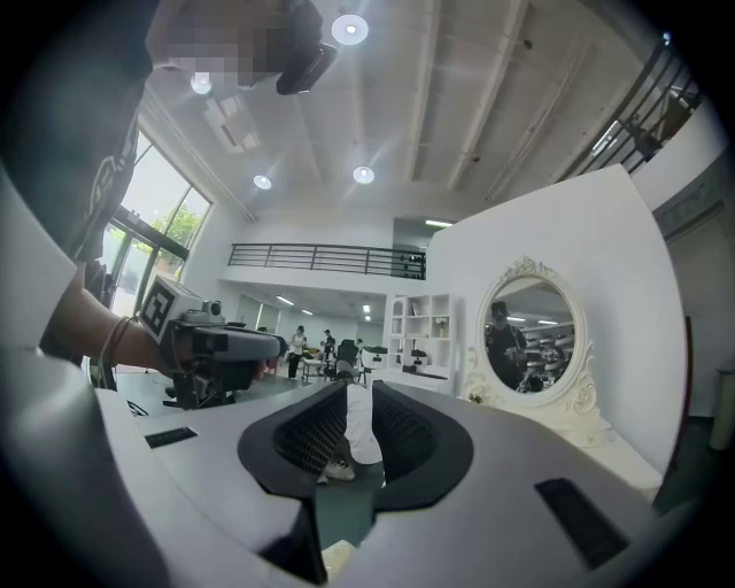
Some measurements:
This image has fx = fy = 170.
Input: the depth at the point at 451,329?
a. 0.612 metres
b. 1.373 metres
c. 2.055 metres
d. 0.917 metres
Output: c
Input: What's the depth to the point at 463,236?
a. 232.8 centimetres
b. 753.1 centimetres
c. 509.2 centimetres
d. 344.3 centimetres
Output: a
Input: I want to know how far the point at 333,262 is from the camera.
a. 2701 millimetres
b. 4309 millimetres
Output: b
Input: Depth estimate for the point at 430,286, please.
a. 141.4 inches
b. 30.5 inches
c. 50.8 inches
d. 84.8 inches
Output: a
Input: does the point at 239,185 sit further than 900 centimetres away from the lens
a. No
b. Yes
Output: a
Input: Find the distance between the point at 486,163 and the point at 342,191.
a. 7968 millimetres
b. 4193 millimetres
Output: b
